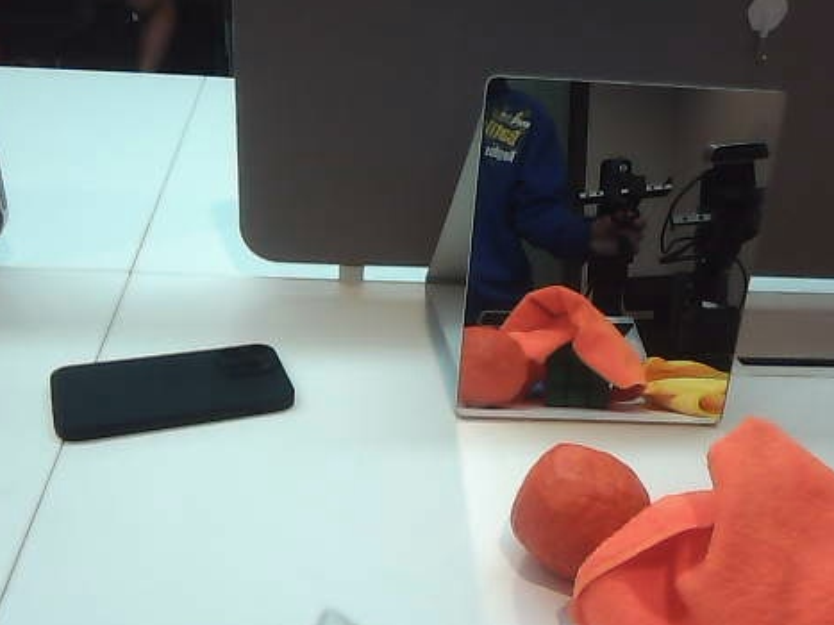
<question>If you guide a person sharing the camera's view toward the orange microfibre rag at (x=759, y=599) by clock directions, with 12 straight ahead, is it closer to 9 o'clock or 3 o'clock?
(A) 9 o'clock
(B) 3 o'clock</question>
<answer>B</answer>
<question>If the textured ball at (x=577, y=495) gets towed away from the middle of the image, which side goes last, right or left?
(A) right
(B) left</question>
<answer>B</answer>
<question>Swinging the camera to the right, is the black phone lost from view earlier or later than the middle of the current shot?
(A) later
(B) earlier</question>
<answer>B</answer>
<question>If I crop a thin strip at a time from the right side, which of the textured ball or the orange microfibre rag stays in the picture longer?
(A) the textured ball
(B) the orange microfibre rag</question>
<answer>A</answer>
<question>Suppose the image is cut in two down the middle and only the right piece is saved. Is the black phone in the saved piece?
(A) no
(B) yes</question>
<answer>A</answer>
